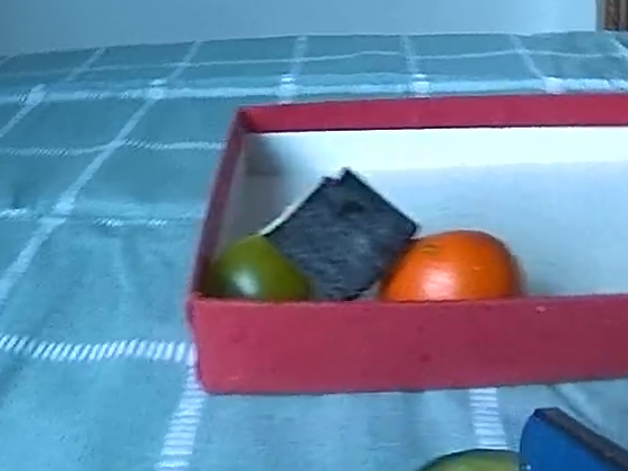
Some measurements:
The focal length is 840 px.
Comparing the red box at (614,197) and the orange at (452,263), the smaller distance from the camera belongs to the orange.
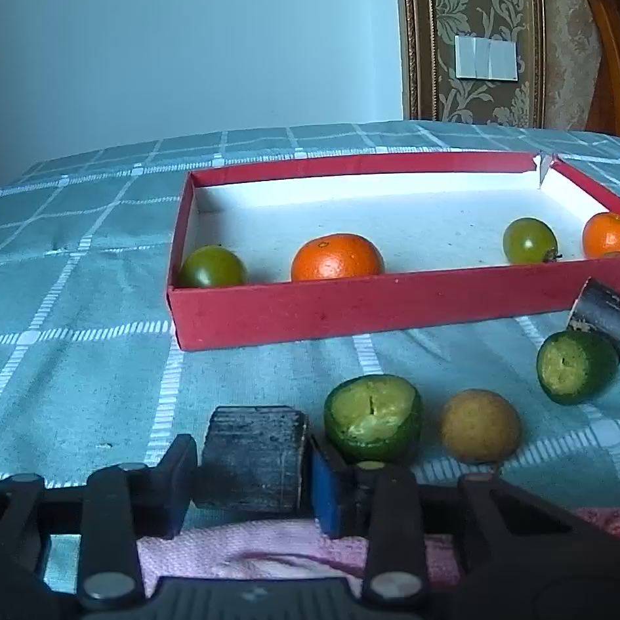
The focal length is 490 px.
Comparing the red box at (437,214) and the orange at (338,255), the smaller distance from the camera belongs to the orange.
